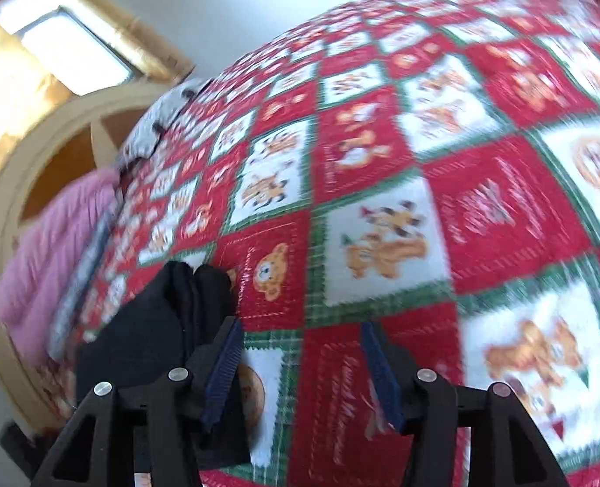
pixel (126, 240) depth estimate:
0.447m
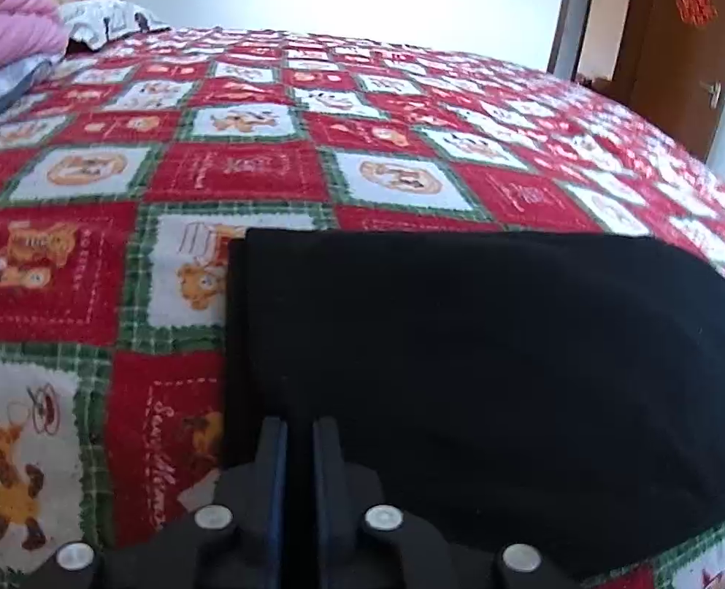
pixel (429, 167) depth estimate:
0.301m
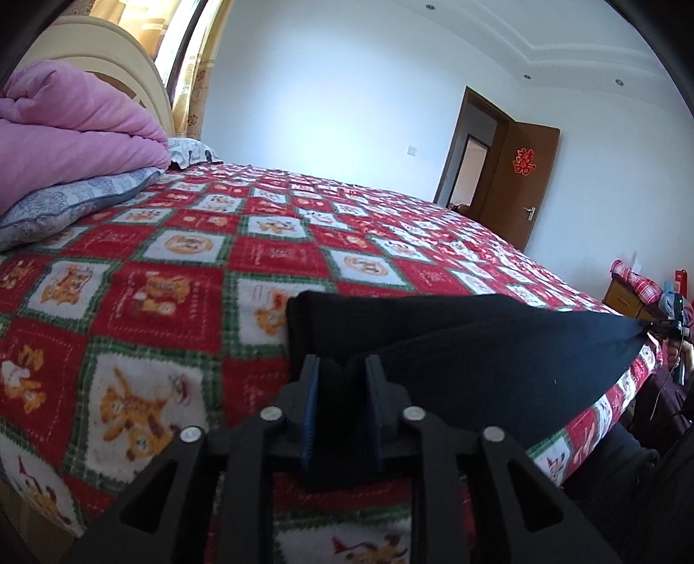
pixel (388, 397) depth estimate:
0.085m
